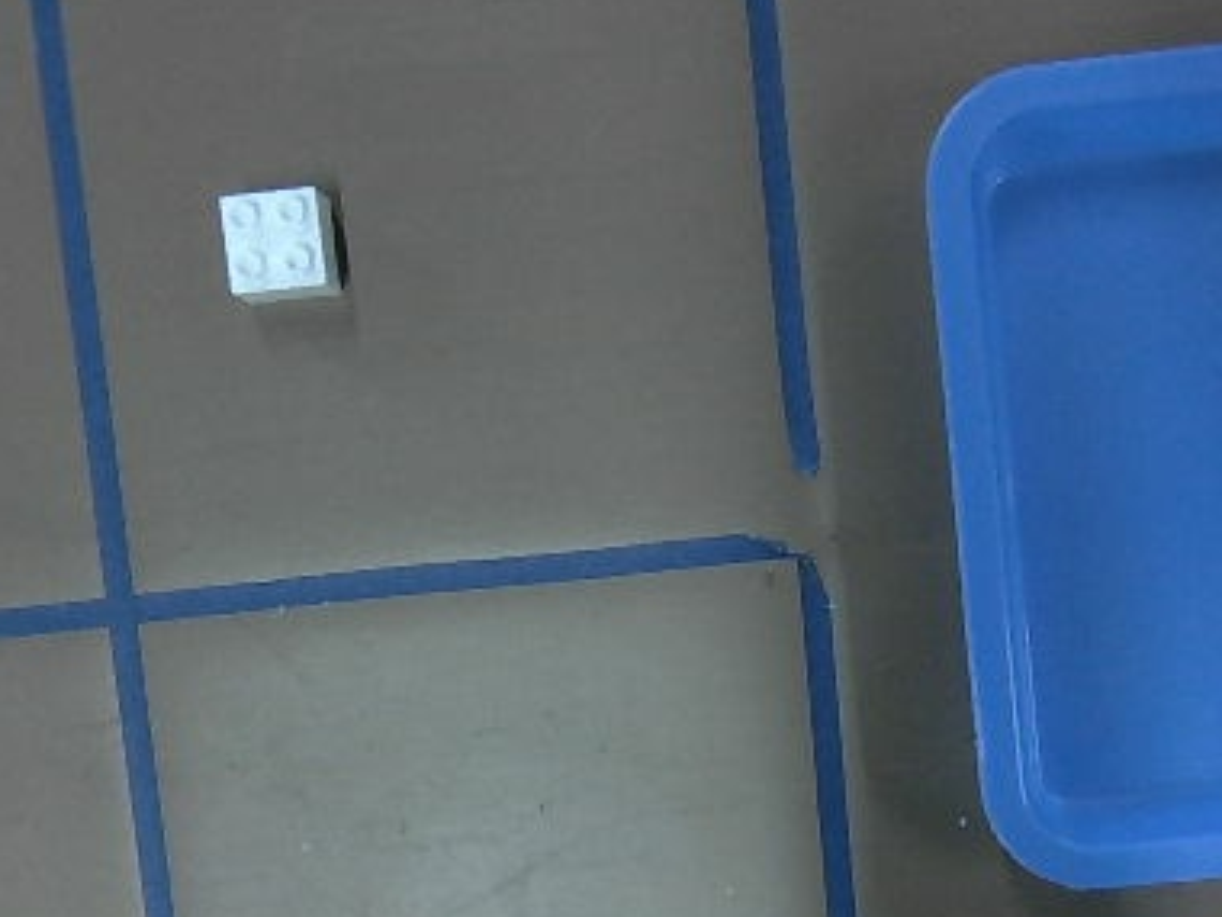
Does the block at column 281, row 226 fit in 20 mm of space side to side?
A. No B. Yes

A. No

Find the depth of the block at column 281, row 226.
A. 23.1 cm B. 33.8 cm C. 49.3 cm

C. 49.3 cm

